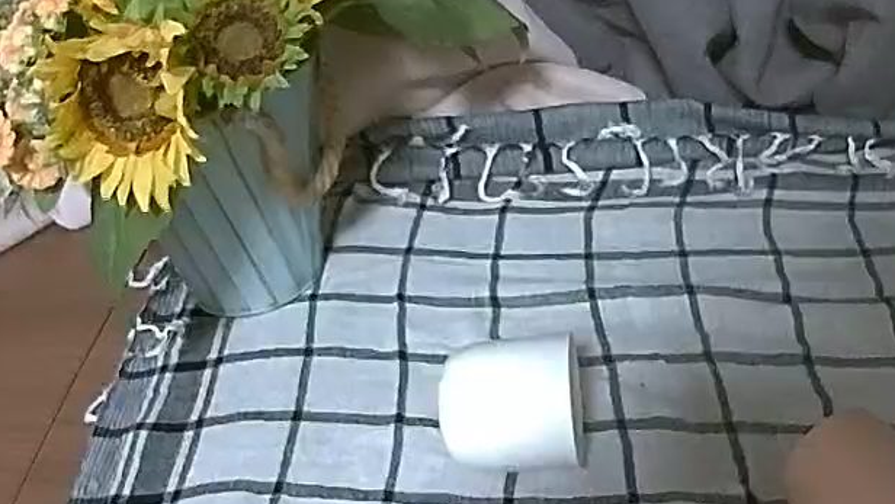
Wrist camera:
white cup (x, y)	512,400
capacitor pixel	Not visible.
